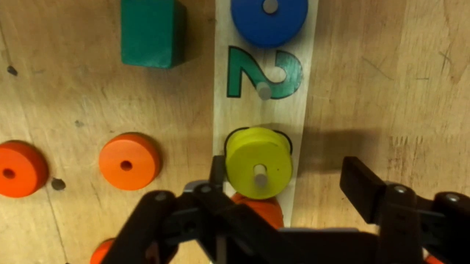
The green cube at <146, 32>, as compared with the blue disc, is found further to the left in the image.
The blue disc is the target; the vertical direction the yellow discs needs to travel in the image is up.
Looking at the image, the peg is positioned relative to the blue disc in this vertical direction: down.
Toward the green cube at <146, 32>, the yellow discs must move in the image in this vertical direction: up.
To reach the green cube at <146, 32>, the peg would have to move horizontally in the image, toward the left.
